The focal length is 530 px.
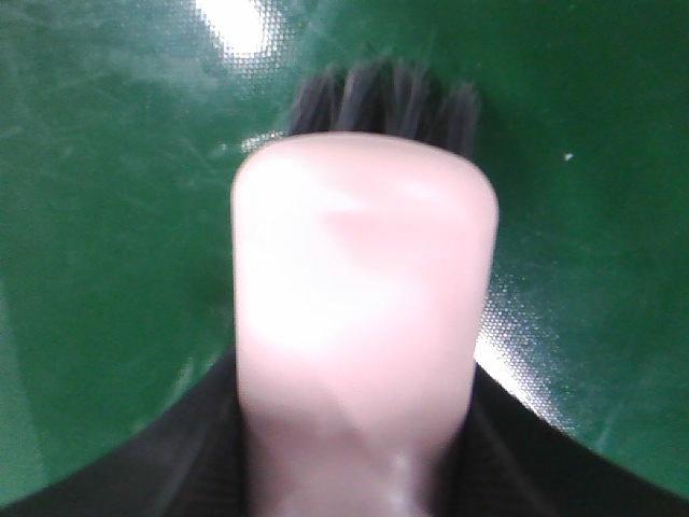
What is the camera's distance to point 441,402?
0.309ft

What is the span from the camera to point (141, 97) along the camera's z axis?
129 millimetres

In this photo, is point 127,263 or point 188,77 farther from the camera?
point 127,263

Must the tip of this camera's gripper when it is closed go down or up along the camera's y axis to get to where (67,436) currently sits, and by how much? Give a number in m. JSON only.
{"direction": "down", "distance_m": 0.035}

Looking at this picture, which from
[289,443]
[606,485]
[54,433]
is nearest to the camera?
[606,485]

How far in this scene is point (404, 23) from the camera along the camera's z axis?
0.117 m

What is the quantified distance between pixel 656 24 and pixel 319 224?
8.6 centimetres

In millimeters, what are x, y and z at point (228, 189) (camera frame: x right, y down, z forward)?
(-29, -13, 137)

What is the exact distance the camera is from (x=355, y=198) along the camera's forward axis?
0.083 m

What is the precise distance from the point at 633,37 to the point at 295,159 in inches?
3.13

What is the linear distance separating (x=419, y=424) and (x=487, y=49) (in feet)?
0.262

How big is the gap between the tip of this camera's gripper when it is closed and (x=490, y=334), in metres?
0.048

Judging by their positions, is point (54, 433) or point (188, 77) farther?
point (54, 433)

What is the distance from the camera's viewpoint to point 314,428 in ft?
0.301

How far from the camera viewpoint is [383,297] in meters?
0.087

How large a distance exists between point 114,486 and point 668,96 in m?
0.127

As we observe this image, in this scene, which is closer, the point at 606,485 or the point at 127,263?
the point at 606,485

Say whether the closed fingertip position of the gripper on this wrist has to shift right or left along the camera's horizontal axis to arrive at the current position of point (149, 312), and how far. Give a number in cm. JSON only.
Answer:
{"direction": "left", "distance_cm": 5.6}

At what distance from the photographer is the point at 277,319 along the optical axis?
9.1cm

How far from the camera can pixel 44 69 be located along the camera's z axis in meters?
0.129

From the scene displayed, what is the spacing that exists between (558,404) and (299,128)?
0.346 ft

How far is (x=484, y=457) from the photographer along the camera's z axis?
9.1 centimetres

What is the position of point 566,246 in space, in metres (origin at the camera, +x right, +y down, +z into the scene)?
(0.056, 0.002, 0.133)

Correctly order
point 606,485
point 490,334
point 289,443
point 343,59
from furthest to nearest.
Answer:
point 490,334, point 343,59, point 289,443, point 606,485

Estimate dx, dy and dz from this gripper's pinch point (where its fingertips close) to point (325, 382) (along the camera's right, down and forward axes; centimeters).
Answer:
(-0.3, -0.6, -3.1)

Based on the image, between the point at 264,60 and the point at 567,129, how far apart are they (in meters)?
0.071

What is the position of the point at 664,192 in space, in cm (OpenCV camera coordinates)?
(7.5, -1.1, 12.5)
